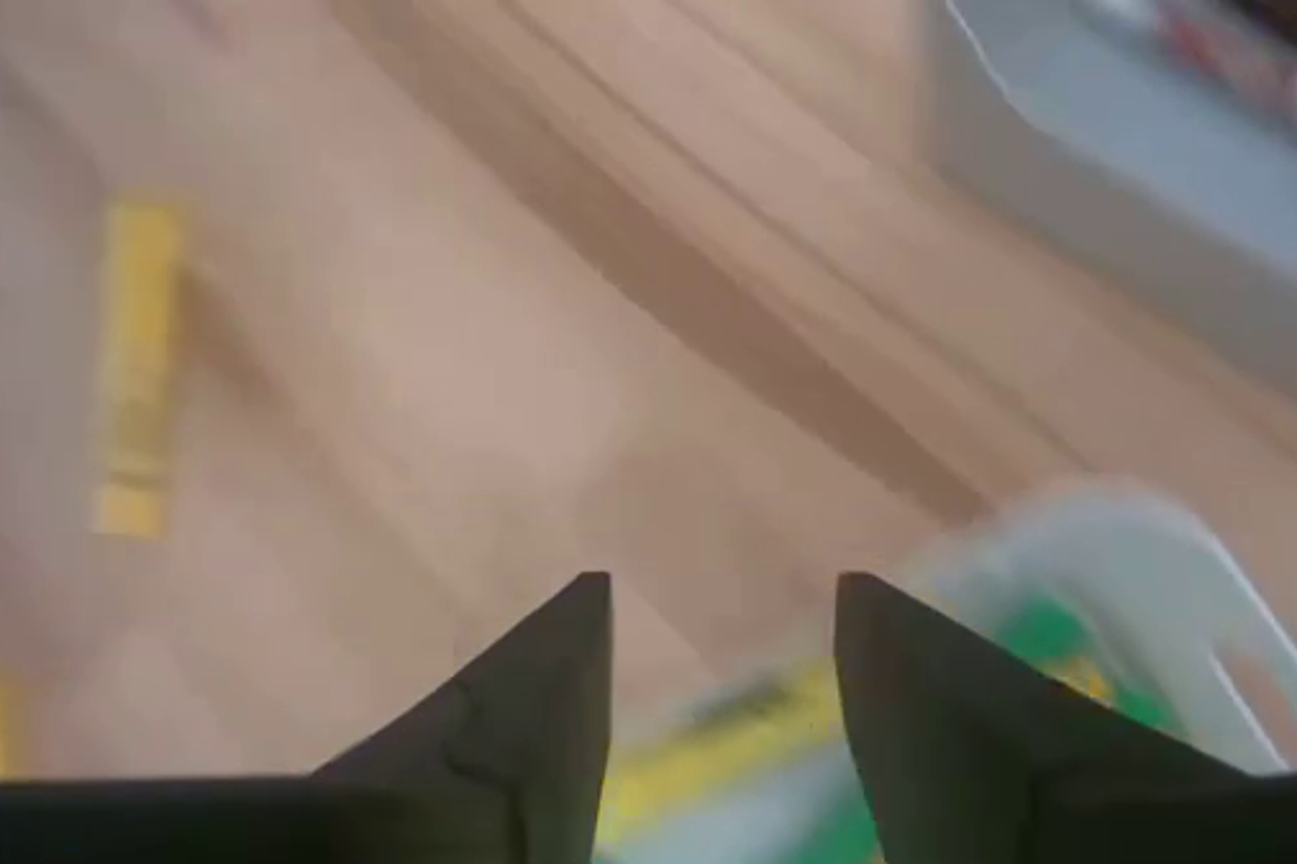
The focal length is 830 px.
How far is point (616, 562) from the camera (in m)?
0.27
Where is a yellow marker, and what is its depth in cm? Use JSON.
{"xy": [142, 226], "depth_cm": 33.6}
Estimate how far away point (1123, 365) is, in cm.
24.4
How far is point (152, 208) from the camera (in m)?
0.34
